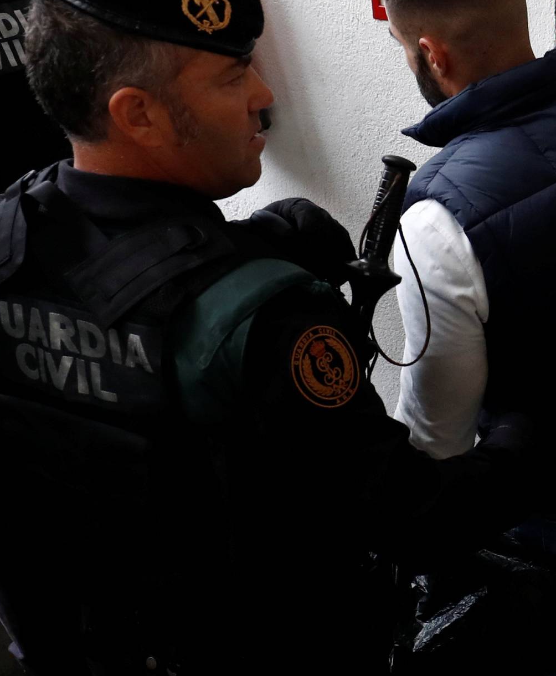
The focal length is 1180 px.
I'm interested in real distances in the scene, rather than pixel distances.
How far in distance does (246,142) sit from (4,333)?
36 cm

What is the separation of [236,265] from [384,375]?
5.23 ft

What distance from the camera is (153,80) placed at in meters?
1.30

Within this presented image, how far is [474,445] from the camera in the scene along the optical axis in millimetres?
1629

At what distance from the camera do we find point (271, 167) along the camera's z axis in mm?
2800

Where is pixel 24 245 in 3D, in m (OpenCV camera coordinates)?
(-0.29, -0.11, 1.37)

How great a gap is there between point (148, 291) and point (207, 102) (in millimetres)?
225

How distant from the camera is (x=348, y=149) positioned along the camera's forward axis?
8.60 feet

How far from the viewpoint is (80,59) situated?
51.6 inches

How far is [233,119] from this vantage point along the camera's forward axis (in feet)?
4.42

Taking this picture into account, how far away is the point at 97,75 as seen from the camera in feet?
4.30

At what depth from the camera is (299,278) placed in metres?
1.28

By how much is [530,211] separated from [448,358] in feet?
0.69

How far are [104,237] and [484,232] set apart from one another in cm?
46

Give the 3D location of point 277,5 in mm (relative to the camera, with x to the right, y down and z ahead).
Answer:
(-1, -726, 2587)

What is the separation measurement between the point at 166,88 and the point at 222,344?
0.29m

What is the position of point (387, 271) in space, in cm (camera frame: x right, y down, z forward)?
(13, -8, 138)

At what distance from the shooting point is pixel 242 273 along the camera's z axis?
4.18 feet
